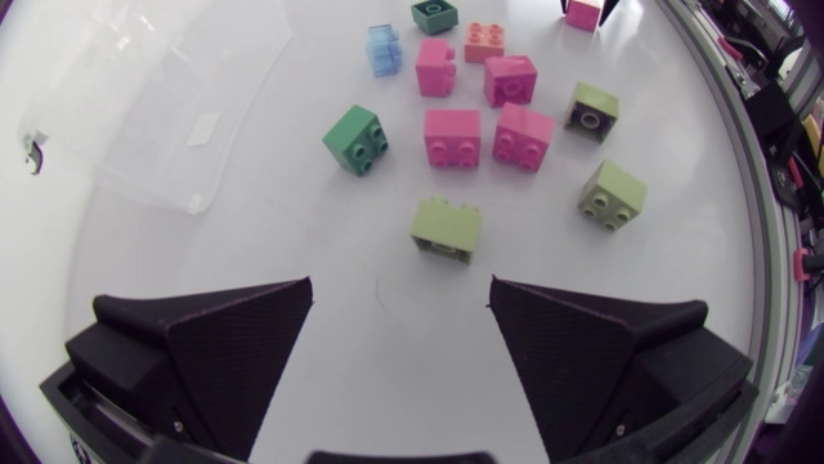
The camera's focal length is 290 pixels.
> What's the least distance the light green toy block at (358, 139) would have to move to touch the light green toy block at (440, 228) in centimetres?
5.0 cm
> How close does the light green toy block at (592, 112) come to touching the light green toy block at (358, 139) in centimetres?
12.0 cm
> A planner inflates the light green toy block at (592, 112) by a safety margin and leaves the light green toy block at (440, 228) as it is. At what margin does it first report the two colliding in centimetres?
9.7 cm
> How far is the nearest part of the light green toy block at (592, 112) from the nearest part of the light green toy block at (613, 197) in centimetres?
3.6 cm
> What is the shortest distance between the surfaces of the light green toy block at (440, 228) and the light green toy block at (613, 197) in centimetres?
6.3 cm
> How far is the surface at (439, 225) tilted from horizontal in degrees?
2°
